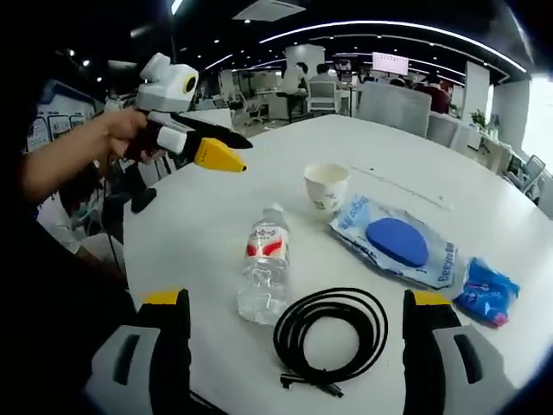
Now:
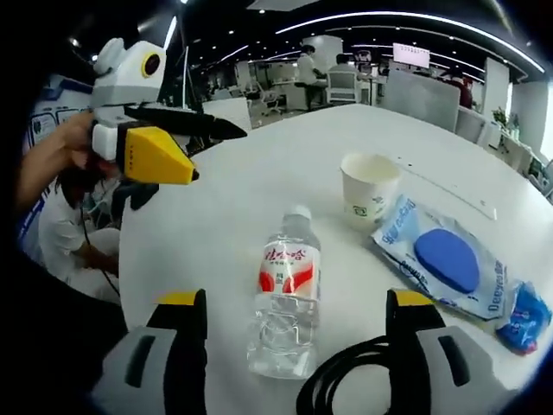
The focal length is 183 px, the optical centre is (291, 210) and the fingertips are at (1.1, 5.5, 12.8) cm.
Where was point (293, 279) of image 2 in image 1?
[269, 247]
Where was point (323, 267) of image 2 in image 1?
[291, 243]
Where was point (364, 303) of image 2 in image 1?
[324, 271]
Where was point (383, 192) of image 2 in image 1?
[334, 190]
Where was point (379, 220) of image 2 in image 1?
[337, 212]
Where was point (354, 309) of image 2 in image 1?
[316, 275]
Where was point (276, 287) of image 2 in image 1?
[258, 252]
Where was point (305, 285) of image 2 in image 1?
[276, 251]
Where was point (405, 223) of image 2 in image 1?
[359, 214]
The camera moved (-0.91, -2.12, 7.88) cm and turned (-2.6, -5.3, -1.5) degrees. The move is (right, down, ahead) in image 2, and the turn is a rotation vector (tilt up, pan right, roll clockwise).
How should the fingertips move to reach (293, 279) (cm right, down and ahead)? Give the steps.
In image 1: (269, 247)
Lens distortion: too large to triangulate
Depth by eye ≈ 13.8 cm
Right of the camera ≈ 0.2 cm
Down from the camera ≈ 5.5 cm
Offset = (right, down, depth) - fingertips = (0.2, 5.5, 13.8) - (1.1, 5.5, 12.8) = (-0.9, 0.0, 1.0) cm
Between the fingers? maybe
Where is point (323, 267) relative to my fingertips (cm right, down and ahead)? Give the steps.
In image 1: (291, 243)
Lens distortion: too large to triangulate
Depth by eye ≈ 20.0 cm
Right of the camera ≈ 3.7 cm
Down from the camera ≈ 6.5 cm
Offset = (right, down, depth) - fingertips = (3.7, 6.5, 20.0) - (1.1, 5.5, 12.8) = (2.6, 1.0, 7.2) cm
Between the fingers? no
